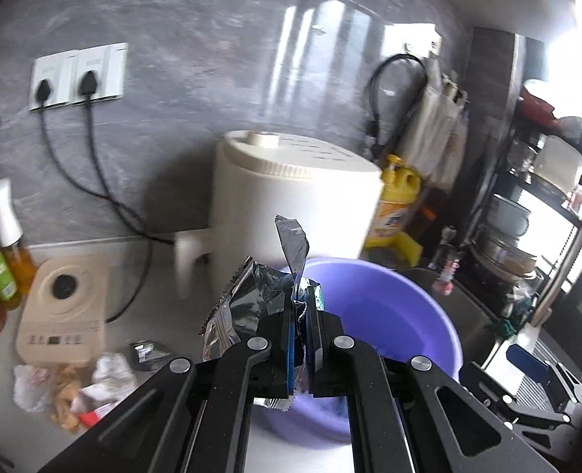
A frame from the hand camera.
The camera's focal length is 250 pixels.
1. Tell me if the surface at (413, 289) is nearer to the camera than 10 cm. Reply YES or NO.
NO
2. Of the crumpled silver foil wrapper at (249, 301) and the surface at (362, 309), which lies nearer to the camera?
the crumpled silver foil wrapper at (249, 301)
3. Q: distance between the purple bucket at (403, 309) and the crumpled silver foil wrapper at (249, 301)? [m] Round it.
0.20 m
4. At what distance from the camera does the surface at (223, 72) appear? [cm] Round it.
32 cm
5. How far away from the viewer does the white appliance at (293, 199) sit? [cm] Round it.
24 cm
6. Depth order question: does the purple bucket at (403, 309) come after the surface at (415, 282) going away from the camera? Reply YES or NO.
NO
